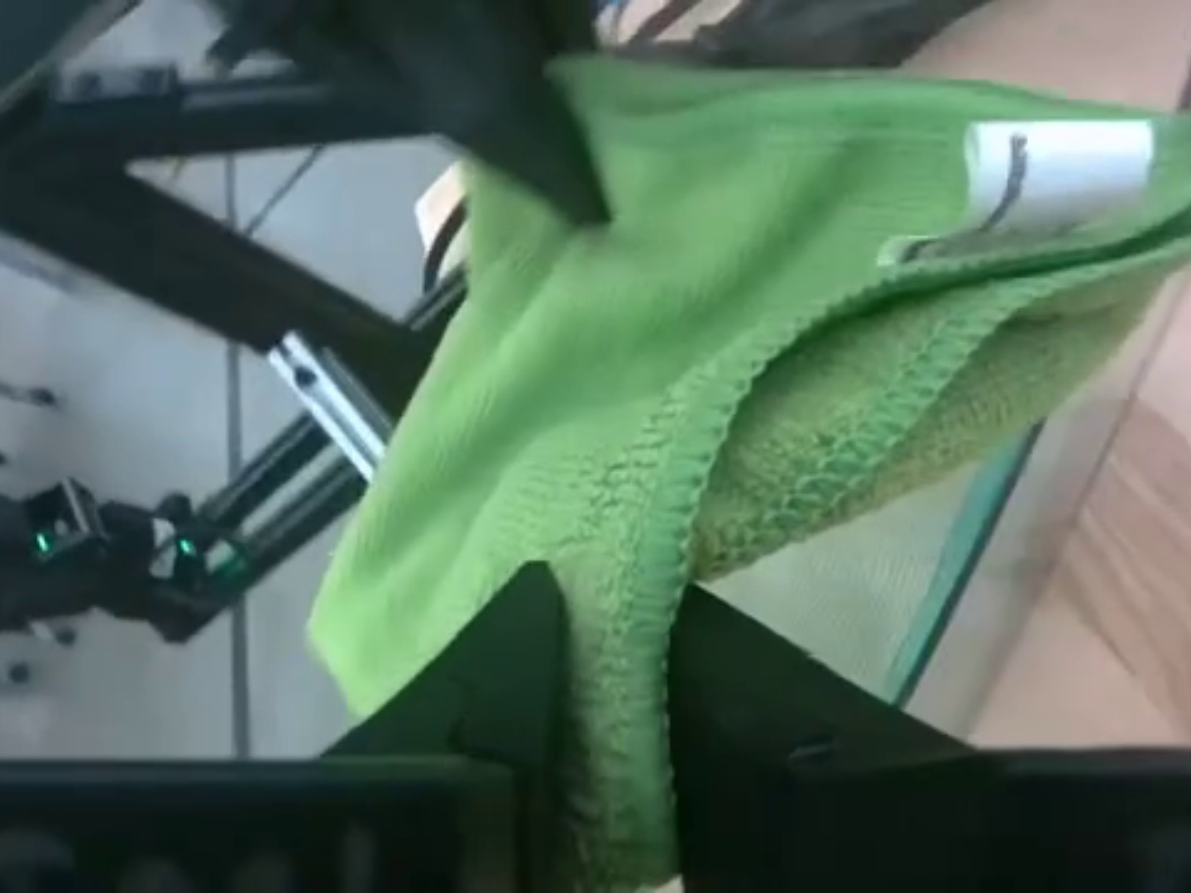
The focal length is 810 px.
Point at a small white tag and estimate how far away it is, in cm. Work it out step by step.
Location: (1060, 172)
Opposite edges: (1004, 121), (1025, 241)
Apparent size = sqrt((1025 - 1004)**2 + (241 - 121)**2) = 122 px
Physical size ~ 1.6 cm
Depth = focal length * physical size / apparent size = 810 * 1.6 / 122 = 10.6 cm
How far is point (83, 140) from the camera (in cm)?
27.5
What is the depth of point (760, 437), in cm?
9.9
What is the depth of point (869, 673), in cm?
22.1
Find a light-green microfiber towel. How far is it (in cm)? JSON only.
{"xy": [705, 383], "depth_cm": 9.5}
